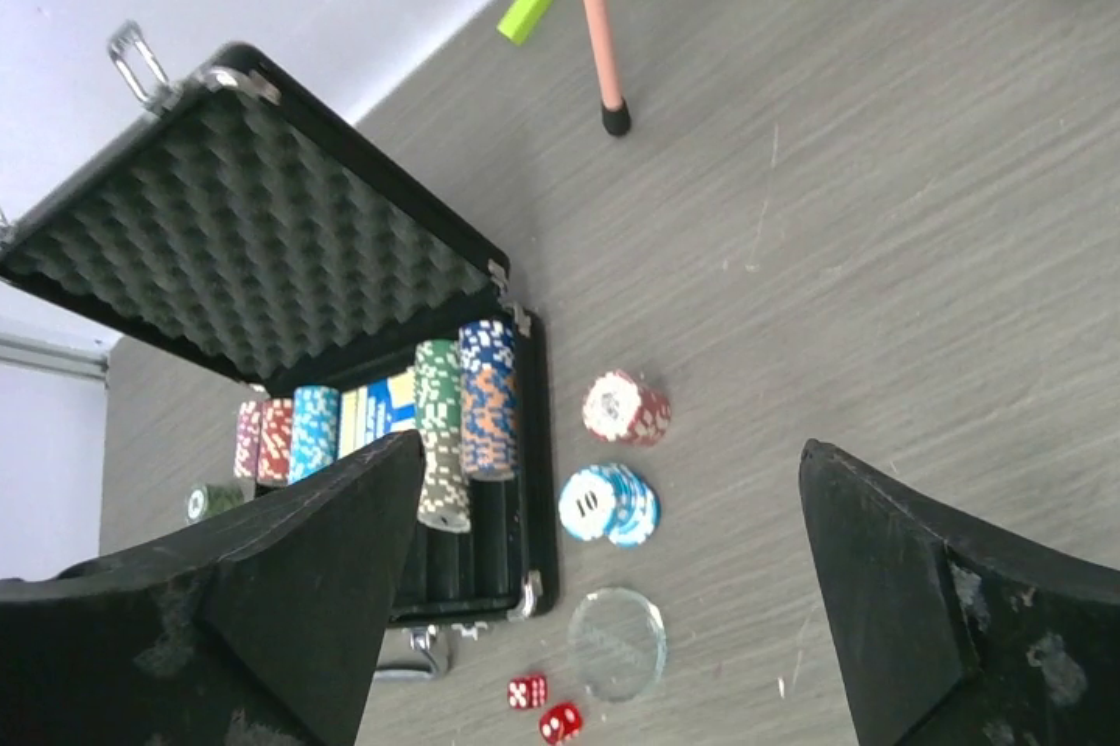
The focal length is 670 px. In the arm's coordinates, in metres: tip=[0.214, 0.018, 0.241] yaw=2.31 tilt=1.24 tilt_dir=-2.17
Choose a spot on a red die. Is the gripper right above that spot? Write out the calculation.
Red die: pixel (526, 690)
Going straight down, the gripper lands at: (871, 519)
Error right in the picture ≈ -0.206 m
Error up in the picture ≈ -0.097 m
Picture right, in the arm's axes = (cos(yaw), sin(yaw)) = (cos(2.31), sin(2.31)) = (-0.674, 0.739)
Picture up, in the arm's axes = (-sin(yaw), cos(yaw)) = (-0.739, -0.674)
Move = error right × picture right + error up × picture up = -0.206 × (-0.674, 0.739) + (-0.097) × (-0.739, -0.674) = (0.211, -0.087) m
Target = tip + move = (0.214, 0.018) + (0.211, -0.087) = (0.425, -0.069) m
Distance to move = √(0.211² + (-0.087)²) = 0.228 m
Lined up (within 0.02 m)? 0.228 ≥ 0.02, so no
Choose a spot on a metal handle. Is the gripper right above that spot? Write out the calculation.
Metal handle: pixel (128, 39)
Going straight down, the gripper lands at: (871, 519)
Error right in the picture ≈ -0.258 m
Error up in the picture ≈ 0.217 m
Picture right, in the arm's axes = (cos(yaw), sin(yaw)) = (cos(2.31), sin(2.31)) = (-0.674, 0.739)
Picture up, in the arm's axes = (-sin(yaw), cos(yaw)) = (-0.739, -0.674)
Move = error right × picture right + error up × picture up = -0.258 × (-0.674, 0.739) + 0.217 × (-0.739, -0.674) = (0.014, -0.337) m
Target = tip + move = (0.214, 0.018) + (0.014, -0.337) = (0.228, -0.319) m
Distance to move = √(0.014² + (-0.337)²) = 0.337 m
Lined up (within 0.02 m)? 0.337 ≥ 0.02, so no
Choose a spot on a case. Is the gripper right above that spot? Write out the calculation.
Case: pixel (243, 237)
Going straight down, the gripper lands at: (871, 519)
Error right in the picture ≈ -0.329 m
Error up in the picture ≈ 0.177 m
Picture right, in the arm's axes = (cos(yaw), sin(yaw)) = (cos(2.31), sin(2.31)) = (-0.674, 0.739)
Picture up, in the arm's axes = (-sin(yaw), cos(yaw)) = (-0.739, -0.674)
Move = error right × picture right + error up × picture up = -0.329 × (-0.674, 0.739) + 0.177 × (-0.739, -0.674) = (0.091, -0.362) m
Target = tip + move = (0.214, 0.018) + (0.091, -0.362) = (0.305, -0.344) m
Distance to move = √(0.091² + (-0.362)²) = 0.373 m
Lined up (within 0.02 m)? 0.373 ≥ 0.02, so no
